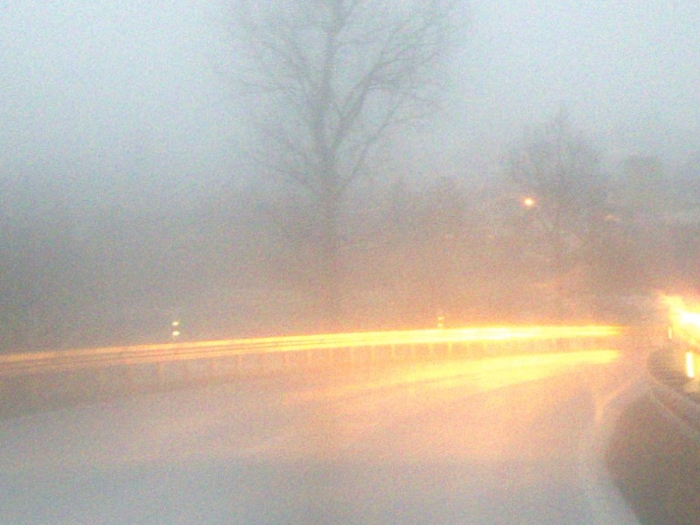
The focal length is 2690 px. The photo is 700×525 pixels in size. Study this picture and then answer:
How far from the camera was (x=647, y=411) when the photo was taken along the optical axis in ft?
67.1

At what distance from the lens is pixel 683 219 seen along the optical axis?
20.4m

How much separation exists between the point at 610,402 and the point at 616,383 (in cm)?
16

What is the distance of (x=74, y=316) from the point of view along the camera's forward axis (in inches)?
2452

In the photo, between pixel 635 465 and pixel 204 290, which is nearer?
pixel 635 465

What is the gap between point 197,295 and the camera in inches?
1741

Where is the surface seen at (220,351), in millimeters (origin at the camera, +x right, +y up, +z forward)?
(-2138, -1468, 44424)

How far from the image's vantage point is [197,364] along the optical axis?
44361 millimetres

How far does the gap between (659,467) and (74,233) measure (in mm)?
38457

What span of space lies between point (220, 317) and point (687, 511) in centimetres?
2475

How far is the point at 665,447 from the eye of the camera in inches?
803

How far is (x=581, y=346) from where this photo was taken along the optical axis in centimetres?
2066

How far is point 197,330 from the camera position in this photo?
145ft

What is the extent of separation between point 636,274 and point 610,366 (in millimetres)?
752

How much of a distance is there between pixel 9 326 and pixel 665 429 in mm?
42255

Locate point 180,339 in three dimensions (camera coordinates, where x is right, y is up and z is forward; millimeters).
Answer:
(-2790, -1255, 44228)

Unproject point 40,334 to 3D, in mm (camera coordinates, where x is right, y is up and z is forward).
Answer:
(-7147, -1659, 61906)

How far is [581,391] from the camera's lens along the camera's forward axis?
67.3ft

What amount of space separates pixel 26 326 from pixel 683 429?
42.6m

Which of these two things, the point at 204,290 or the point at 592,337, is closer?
the point at 592,337
